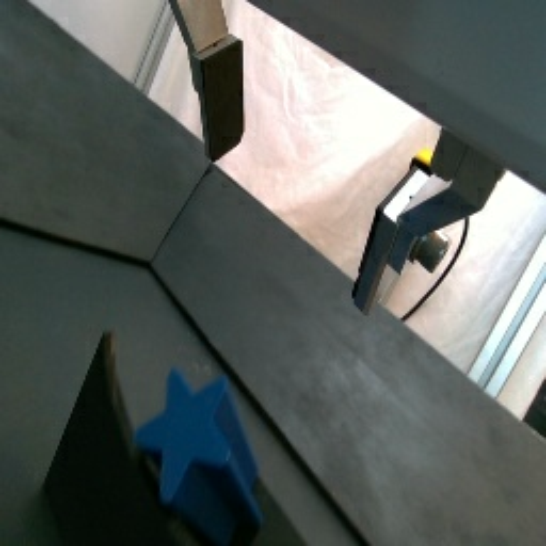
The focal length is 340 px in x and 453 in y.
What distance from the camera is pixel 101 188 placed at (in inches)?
17.23

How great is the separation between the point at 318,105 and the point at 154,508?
62.5 cm

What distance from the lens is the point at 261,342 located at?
16.44 inches

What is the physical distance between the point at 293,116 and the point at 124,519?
0.63 meters

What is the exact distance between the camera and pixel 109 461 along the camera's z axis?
15.5 cm

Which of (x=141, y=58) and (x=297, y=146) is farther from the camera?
(x=141, y=58)

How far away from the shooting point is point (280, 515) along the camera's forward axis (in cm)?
21.4

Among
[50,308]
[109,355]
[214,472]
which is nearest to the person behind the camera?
[214,472]

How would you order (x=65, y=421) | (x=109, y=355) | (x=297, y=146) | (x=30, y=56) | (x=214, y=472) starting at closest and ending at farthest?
(x=214, y=472) < (x=109, y=355) < (x=65, y=421) < (x=30, y=56) < (x=297, y=146)

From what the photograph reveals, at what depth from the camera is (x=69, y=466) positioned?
170 millimetres

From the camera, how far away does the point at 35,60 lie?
383 mm

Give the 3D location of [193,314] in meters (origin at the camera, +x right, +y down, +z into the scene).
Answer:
(-0.097, 0.039, 0.443)

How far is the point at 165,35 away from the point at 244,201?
567 millimetres

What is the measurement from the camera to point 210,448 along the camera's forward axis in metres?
0.14

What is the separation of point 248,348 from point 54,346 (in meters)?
0.21

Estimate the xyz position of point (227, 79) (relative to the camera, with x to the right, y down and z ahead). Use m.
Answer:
(-0.017, -0.063, 0.142)

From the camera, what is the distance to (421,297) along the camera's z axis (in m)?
0.52

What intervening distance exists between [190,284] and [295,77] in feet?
1.38

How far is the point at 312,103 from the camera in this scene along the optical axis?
0.66 metres

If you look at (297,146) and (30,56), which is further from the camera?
(297,146)

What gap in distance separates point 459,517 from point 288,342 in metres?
0.22

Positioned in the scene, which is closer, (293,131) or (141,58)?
(293,131)

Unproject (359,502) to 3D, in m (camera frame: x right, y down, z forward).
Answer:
(0.089, 0.164, 0.319)
